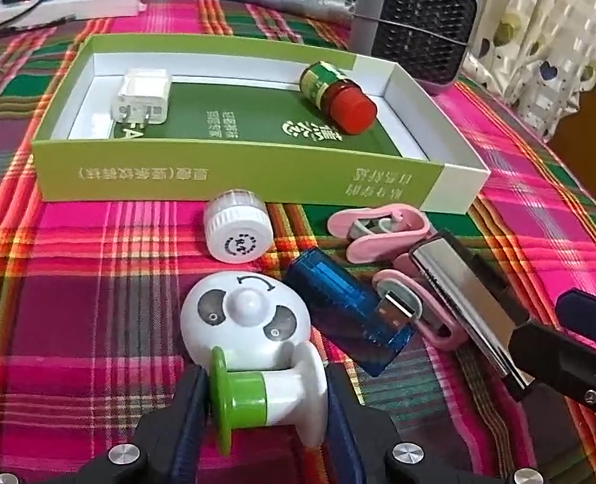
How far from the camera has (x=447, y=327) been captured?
0.518ft

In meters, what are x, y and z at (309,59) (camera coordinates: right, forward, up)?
(0.011, 0.295, 0.142)

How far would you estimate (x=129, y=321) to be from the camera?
14.0 centimetres

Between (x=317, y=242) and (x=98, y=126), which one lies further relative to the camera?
(x=98, y=126)

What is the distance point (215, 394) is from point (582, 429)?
7.11 inches

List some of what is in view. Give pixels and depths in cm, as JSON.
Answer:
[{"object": "red-capped bottle", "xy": [338, 95], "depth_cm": 25.5}, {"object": "green box", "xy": [235, 178], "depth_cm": 18.7}, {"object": "green-and-white spool", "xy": [268, 397], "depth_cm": 10.2}, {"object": "white charger plug", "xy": [141, 97], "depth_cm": 21.3}, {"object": "white round gadget", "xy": [242, 317], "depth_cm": 12.8}]

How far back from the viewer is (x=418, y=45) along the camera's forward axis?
0.333 m

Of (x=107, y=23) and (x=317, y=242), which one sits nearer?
(x=317, y=242)

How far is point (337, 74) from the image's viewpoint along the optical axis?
26.2 centimetres

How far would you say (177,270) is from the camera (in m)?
0.161

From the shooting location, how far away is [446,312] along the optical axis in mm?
158

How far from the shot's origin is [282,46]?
0.926 feet

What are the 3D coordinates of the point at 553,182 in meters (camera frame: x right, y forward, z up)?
(0.243, 0.331, 0.060)

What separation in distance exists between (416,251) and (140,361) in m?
0.117

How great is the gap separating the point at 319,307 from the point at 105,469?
10.0 centimetres

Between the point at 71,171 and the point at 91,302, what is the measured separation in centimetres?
6.2

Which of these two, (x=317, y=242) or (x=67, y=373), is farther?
(x=317, y=242)

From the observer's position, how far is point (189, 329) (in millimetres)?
132
